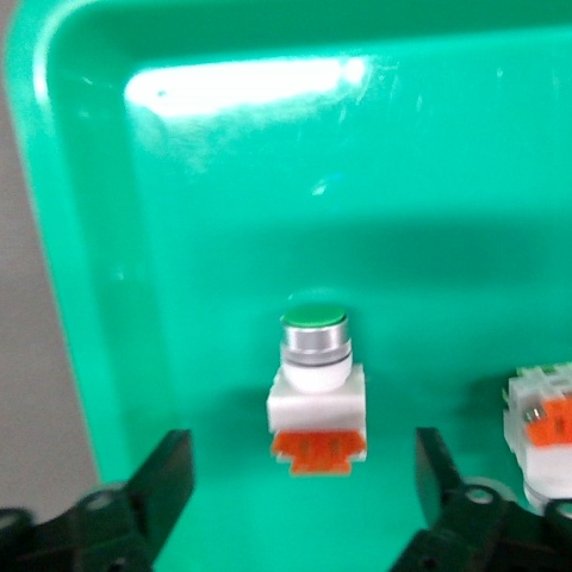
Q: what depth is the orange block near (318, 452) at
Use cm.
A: It's roughly 17.3 cm from the lens.
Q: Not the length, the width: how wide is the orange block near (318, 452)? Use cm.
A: Somewhere near 1.6 cm.
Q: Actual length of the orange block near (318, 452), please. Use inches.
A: Approximately 1.3 in.
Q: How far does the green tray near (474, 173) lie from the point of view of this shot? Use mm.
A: It's about 174 mm away.
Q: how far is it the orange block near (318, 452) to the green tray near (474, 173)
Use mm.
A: About 120 mm apart.
